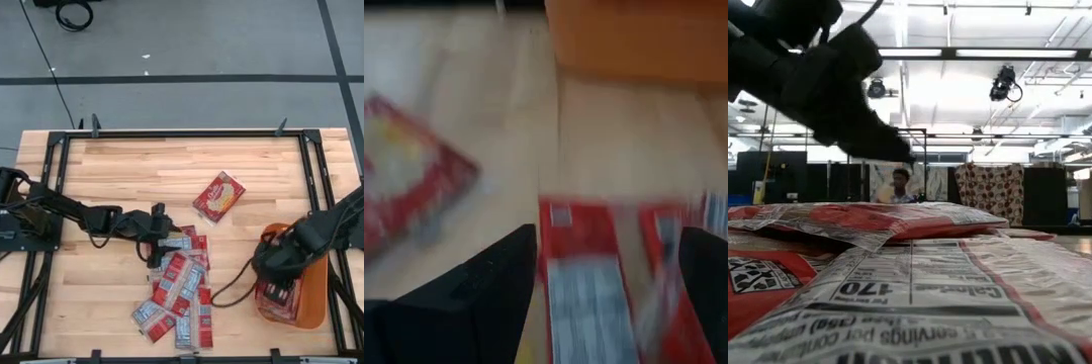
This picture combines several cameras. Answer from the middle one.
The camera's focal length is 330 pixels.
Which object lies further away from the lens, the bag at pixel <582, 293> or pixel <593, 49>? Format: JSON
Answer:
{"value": "pixel <593, 49>"}
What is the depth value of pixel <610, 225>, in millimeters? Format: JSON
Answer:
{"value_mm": 183}
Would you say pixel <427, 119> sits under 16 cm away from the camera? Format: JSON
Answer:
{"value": false}
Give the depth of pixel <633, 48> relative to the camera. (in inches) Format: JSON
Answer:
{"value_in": 12.0}
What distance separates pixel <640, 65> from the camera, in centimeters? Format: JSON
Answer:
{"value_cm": 31.4}
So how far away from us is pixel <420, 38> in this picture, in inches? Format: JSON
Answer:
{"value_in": 16.6}
